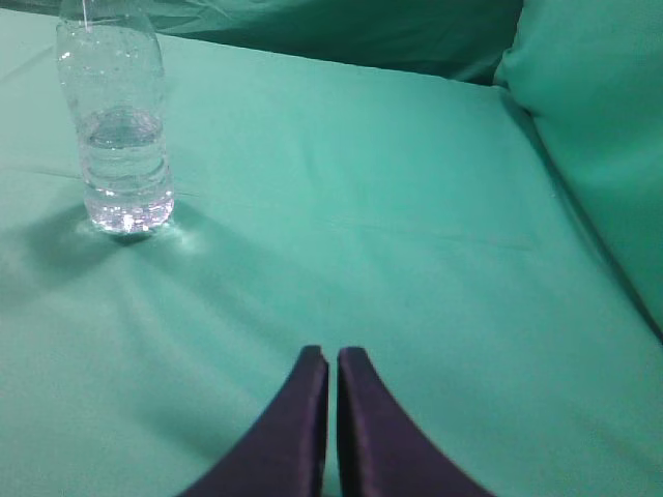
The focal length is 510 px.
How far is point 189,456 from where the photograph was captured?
248 millimetres

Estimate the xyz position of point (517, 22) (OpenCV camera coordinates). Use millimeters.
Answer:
(232, -263, 649)

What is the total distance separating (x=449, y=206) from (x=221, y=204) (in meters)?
0.191

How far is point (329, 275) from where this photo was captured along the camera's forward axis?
1.161ft

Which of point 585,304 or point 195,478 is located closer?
point 195,478

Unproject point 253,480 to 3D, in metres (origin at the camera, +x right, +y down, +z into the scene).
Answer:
(-0.010, 0.033, 0.067)

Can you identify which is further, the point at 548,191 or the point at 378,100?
the point at 378,100

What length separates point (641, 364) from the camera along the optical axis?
12.83 inches

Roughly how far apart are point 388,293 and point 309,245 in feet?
0.230

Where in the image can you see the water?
[124,166]

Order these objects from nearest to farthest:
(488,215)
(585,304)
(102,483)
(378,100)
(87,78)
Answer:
1. (102,483)
2. (87,78)
3. (585,304)
4. (488,215)
5. (378,100)

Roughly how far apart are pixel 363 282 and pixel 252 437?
27.7cm

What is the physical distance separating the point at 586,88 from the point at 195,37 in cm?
49.4

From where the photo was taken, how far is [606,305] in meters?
0.365

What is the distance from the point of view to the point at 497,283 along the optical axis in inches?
14.54

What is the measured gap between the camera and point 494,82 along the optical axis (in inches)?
26.96

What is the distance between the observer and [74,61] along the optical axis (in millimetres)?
288

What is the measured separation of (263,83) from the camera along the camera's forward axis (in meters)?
0.581

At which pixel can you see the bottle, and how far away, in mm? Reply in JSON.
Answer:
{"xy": [116, 135], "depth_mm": 308}
